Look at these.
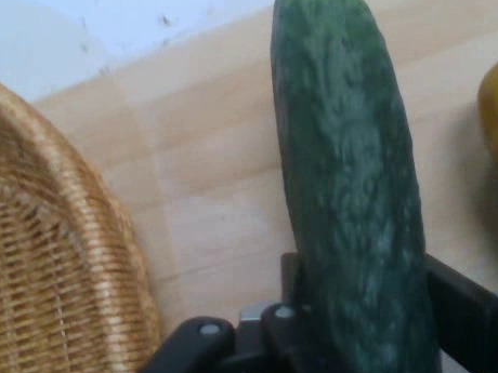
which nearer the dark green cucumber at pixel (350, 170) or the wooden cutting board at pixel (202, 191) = dark green cucumber
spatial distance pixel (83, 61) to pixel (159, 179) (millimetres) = 73
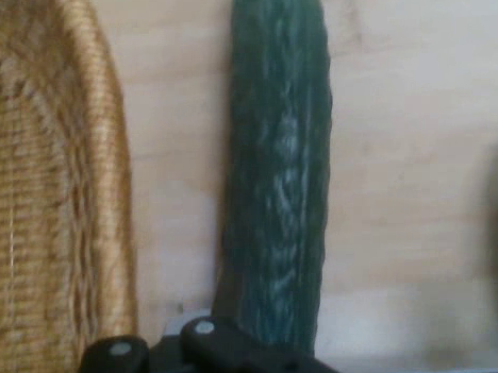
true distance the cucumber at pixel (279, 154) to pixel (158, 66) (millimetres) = 79
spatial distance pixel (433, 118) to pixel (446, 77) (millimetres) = 18
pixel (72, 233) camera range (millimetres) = 265
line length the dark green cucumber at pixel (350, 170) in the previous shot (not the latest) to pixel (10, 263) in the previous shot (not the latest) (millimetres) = 202
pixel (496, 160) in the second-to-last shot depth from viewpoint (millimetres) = 217
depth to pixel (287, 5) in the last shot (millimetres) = 239
